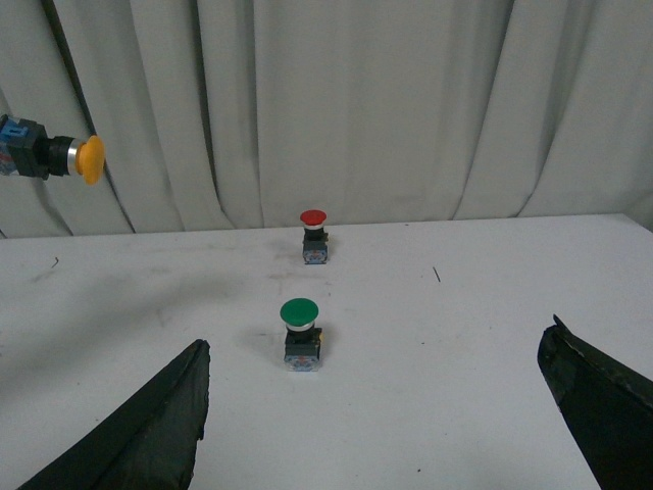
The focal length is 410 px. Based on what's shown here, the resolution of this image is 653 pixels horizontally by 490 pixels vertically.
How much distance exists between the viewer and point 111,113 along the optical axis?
578mm

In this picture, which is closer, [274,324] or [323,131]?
[274,324]

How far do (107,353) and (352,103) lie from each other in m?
0.452

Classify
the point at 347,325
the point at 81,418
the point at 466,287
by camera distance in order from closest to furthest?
the point at 81,418
the point at 347,325
the point at 466,287

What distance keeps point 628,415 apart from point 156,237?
71.7cm

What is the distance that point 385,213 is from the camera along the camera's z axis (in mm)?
701

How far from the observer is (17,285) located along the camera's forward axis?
0.589 meters

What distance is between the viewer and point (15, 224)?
0.695 m

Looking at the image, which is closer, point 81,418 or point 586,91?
point 81,418

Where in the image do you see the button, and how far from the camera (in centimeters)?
[51, 159], 31.4 centimeters

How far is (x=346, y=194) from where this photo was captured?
0.674 metres

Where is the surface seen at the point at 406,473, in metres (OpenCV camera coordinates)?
(0.065, 0.184, 0.333)

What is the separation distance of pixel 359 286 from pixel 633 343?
12.70 inches

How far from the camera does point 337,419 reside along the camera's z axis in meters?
0.379

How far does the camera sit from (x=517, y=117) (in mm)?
593

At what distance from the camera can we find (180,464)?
8.2 centimetres

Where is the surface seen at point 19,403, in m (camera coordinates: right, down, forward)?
(-0.311, 0.156, 0.407)

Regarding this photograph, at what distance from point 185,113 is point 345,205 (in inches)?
11.19
